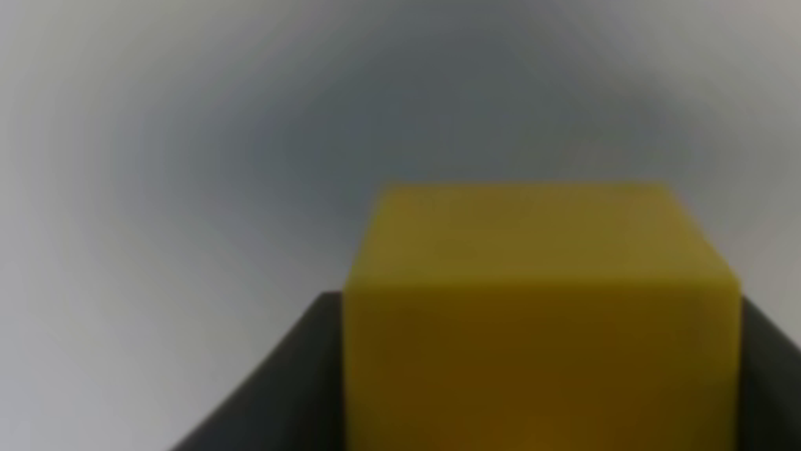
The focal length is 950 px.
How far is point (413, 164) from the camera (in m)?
0.201
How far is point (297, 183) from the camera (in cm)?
20.3
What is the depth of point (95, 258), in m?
0.209
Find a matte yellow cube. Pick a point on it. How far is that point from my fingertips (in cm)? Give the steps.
Where the fingertips would meet: pixel (537, 327), depth ≈ 12.4 cm
Matte yellow cube: pixel (536, 324), depth ≈ 10.1 cm
Forward = object depth - fingertip depth = 10.1 - 12.4 = -2.3 cm
Right of the fingertips ≈ -0.1 cm
Down from the fingertips ≈ -0.6 cm
Straight-line distance = √(forward² + right² + down²) = √((-2.3)² + (-0.1)² + (-0.6)²) = 2.4 cm
